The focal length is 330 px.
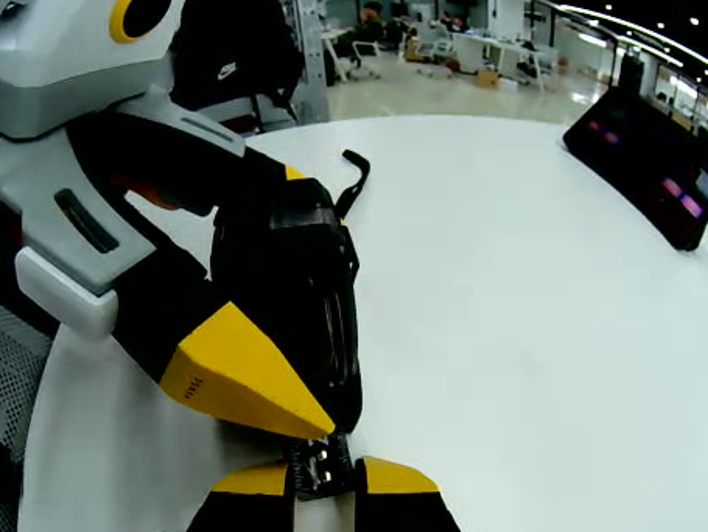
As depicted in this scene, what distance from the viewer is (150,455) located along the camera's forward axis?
0.121 meters

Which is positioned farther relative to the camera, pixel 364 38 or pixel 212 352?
pixel 364 38

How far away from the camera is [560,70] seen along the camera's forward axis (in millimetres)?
3646

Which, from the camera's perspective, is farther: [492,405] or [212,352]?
[492,405]

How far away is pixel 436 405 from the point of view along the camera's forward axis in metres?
0.138

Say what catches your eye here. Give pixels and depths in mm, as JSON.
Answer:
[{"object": "case", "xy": [291, 283], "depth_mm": 89}]

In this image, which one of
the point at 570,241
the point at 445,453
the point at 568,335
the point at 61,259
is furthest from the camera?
the point at 570,241

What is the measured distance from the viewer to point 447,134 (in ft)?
1.172

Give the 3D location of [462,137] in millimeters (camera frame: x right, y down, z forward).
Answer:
(129, -151, 352)

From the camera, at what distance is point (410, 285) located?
0.189m

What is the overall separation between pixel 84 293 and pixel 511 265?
0.220 meters

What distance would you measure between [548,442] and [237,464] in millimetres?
147

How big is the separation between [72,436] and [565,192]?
441 mm

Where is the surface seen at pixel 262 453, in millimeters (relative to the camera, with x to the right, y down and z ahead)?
(-41, 84, 127)

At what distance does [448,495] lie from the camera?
4.24 inches

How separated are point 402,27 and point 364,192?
4686 millimetres

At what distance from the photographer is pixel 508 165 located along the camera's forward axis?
303 mm

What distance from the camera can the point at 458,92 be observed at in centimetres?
288.1
